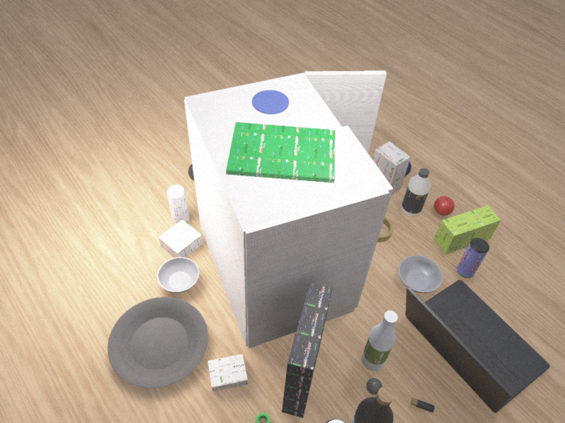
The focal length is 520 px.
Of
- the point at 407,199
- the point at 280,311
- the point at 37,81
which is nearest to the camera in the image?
the point at 280,311

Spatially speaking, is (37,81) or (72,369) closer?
(72,369)

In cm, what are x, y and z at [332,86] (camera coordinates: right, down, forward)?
(13.1, -32.6, 134.1)

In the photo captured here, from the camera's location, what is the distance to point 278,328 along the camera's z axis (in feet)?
4.328

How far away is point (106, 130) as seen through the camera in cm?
186.3

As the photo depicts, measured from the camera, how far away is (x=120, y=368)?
1.274 metres

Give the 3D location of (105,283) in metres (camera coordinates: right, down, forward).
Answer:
(-0.497, 0.203, 1.448)

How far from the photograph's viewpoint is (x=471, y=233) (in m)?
1.524

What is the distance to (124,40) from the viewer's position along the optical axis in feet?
7.354

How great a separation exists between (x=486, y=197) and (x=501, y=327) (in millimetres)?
496

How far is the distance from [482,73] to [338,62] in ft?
2.016

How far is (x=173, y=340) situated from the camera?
134.2 cm

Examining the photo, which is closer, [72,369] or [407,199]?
[72,369]

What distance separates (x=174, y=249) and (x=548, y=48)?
1.944 m

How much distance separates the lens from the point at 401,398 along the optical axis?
1272 millimetres

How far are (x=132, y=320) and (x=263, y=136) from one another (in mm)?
624

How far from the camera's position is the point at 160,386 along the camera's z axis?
4.084 ft

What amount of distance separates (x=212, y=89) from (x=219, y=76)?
90 millimetres

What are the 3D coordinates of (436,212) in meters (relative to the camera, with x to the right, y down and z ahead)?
(0.495, 0.003, 1.653)

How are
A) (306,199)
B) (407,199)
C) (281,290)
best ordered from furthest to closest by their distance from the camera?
(407,199)
(281,290)
(306,199)

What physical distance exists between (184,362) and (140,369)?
0.356ft

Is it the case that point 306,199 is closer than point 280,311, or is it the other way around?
point 306,199

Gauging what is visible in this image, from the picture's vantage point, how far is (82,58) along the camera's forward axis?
7.022ft
